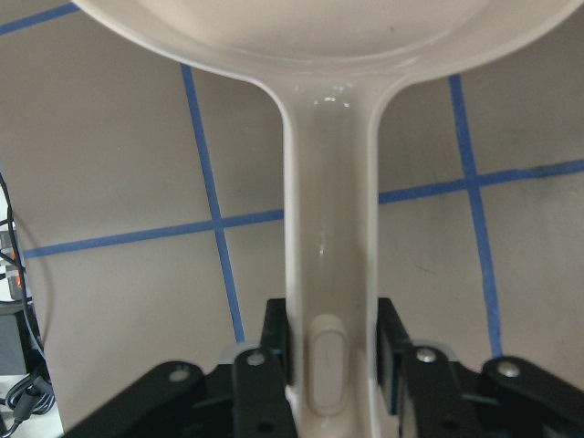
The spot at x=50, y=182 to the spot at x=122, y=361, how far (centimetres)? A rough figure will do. Approximately 21 cm.
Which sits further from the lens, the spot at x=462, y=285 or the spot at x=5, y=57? That would be the spot at x=5, y=57.
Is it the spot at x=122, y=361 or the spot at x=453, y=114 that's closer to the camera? The spot at x=453, y=114 is closer to the camera.
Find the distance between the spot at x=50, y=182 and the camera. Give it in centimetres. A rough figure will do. 46 cm.
